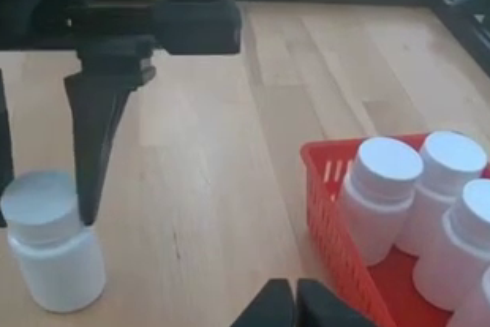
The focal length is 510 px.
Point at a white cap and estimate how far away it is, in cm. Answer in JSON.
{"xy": [454, 155], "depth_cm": 28.5}
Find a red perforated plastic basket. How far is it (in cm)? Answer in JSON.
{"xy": [331, 154], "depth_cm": 31.2}
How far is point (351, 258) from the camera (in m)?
0.263
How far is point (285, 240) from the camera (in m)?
0.324
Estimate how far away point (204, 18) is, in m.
0.194
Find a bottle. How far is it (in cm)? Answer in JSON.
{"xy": [52, 244], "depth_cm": 23.6}
